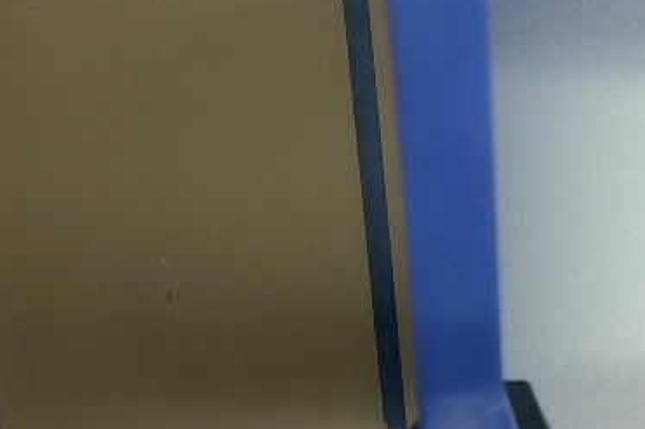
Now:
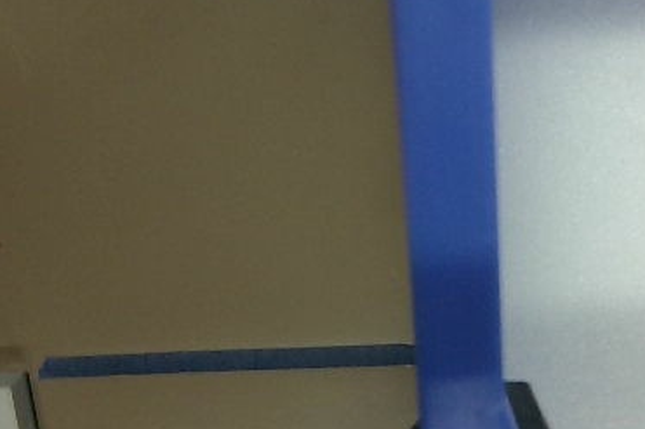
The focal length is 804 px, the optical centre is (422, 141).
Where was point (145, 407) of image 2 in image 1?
out of view
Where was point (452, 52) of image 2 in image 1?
moved
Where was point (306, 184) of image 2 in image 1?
out of view
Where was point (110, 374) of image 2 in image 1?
out of view
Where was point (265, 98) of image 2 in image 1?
out of view
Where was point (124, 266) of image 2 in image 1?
out of view
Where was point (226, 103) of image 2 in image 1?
out of view
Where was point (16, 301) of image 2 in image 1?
out of view
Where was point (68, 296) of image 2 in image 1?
out of view
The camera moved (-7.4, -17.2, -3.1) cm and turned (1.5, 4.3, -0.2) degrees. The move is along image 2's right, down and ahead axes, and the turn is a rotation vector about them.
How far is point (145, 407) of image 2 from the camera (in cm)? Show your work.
In image 1: out of view, so can't triangulate
Depth by eye ≈ 34.6 cm
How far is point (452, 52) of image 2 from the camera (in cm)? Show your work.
In image 1: it moved, so can't triangulate
Depth by eye ≈ 9.7 cm
